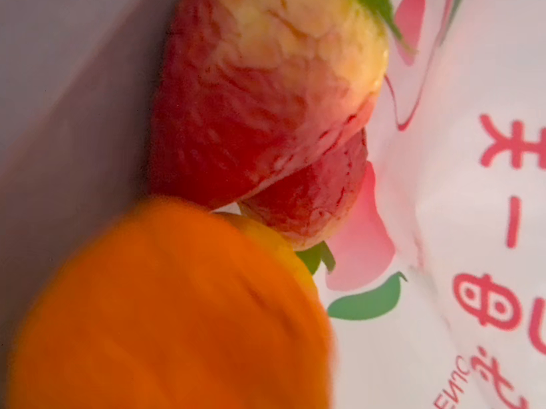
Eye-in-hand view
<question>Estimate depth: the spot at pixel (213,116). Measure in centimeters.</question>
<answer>9.4 centimeters.</answer>
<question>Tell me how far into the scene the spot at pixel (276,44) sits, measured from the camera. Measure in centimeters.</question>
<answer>8.7 centimeters.</answer>
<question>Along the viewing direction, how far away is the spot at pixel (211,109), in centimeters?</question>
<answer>9.4 centimeters.</answer>
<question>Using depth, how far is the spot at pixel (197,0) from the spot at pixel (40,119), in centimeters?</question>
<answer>4.0 centimeters.</answer>
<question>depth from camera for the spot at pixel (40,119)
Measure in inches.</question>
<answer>3.1 inches.</answer>
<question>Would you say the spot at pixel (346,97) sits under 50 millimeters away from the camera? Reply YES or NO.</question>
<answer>NO.</answer>
